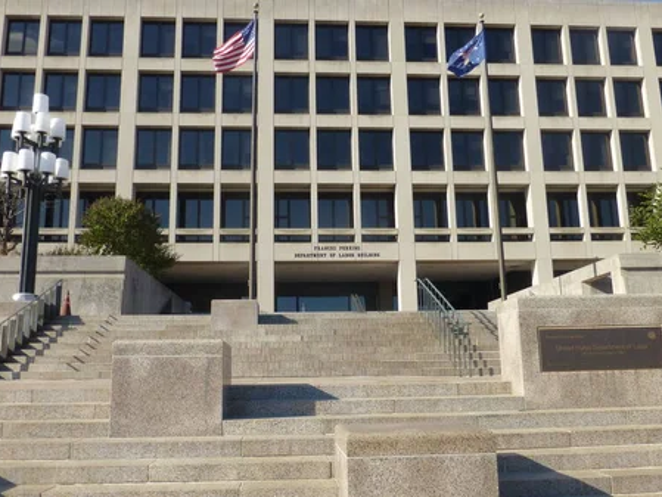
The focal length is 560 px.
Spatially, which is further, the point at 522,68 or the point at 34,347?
the point at 522,68

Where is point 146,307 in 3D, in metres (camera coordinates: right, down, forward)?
(-7.45, 2.38, 22.66)

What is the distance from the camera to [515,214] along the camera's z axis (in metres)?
35.0

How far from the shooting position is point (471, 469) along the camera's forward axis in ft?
16.9

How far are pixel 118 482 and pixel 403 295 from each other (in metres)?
27.2

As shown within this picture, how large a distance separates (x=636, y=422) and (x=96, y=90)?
34.5 meters

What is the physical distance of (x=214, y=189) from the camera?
109ft

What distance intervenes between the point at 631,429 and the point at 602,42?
3615 cm

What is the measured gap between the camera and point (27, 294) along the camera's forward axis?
50.7ft

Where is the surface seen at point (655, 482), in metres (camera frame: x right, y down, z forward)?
(3.51, 2.54, 6.10)

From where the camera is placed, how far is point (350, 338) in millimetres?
14136

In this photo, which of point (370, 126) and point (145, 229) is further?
point (370, 126)

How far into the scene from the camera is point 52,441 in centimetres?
669

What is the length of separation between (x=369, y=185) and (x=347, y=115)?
14.9 feet

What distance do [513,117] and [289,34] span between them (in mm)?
15013

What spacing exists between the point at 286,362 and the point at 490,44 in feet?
102

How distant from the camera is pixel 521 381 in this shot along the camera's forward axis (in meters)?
7.97

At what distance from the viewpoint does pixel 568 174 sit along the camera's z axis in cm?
3450

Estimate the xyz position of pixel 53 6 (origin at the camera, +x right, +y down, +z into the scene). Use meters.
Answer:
(-17.08, -14.91, 34.51)

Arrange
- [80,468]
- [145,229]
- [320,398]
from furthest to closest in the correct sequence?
[145,229]
[320,398]
[80,468]

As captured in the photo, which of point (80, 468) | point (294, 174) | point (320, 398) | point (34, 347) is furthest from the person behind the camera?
point (294, 174)

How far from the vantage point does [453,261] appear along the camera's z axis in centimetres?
3361

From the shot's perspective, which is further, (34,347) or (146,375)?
(34,347)
